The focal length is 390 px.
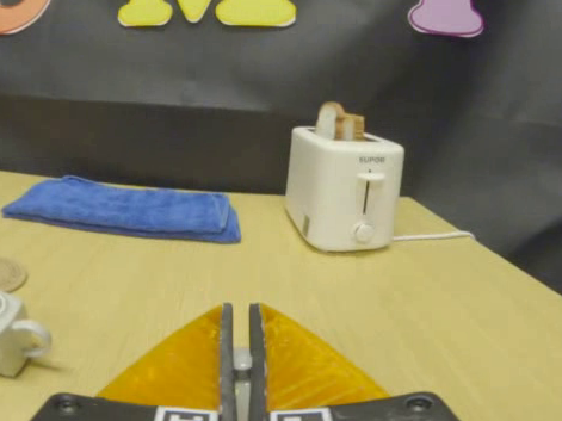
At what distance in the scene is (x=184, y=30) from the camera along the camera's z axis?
627 millimetres

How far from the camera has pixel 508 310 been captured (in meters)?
0.374

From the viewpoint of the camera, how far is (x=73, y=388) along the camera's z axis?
22.1 cm

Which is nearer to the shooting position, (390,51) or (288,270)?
(288,270)

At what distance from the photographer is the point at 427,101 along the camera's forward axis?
646 millimetres

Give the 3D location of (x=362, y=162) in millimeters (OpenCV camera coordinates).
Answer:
(98, -63, 464)

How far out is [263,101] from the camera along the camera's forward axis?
0.662 meters

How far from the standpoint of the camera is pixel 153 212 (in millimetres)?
546

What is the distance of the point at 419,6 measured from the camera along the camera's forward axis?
1.848 feet

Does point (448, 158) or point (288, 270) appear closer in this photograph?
point (288, 270)

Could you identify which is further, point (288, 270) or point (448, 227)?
point (448, 227)

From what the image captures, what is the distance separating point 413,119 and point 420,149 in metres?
0.064

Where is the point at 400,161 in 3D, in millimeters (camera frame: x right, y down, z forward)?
(151, -66, 475)

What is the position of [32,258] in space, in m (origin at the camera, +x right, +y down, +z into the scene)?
(-0.285, 0.072, 0.392)

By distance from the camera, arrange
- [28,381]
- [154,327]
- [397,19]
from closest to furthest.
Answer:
[28,381] < [154,327] < [397,19]

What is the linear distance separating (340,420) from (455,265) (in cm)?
47.3

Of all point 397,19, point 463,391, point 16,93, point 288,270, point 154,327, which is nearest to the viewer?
point 463,391

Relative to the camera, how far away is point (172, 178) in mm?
736

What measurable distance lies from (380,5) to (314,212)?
1.367 ft

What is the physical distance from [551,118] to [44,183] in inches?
37.02

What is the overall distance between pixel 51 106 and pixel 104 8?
25.1cm

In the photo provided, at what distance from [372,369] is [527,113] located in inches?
23.97

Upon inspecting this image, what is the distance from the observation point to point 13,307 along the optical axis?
0.212m
